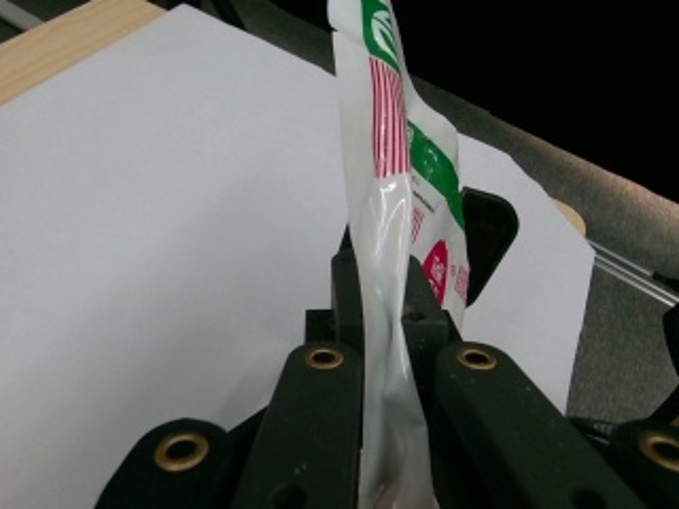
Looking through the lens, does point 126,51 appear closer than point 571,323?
No

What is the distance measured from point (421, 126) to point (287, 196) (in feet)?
0.878

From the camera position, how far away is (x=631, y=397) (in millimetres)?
1029

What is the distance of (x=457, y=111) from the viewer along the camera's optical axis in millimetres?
1465

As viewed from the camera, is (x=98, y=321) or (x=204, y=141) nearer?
(x=98, y=321)

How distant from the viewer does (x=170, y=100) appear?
0.424m

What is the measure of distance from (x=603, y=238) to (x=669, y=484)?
4.627 feet

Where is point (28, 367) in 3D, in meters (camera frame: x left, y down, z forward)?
(0.189, 0.069, 0.275)

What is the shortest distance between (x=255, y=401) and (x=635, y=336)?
44.94 inches

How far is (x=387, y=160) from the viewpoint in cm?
9.2

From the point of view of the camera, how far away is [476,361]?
2.95 inches

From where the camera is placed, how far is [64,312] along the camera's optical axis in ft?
0.976

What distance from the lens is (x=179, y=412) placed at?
27.6cm

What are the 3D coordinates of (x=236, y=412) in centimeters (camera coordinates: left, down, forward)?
(6.4, 9.7, 28.2)

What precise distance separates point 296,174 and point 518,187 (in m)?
0.209

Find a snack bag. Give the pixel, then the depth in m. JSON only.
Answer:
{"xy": [402, 179], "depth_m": 0.092}

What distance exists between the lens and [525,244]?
39.7 cm

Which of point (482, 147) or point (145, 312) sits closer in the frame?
point (145, 312)
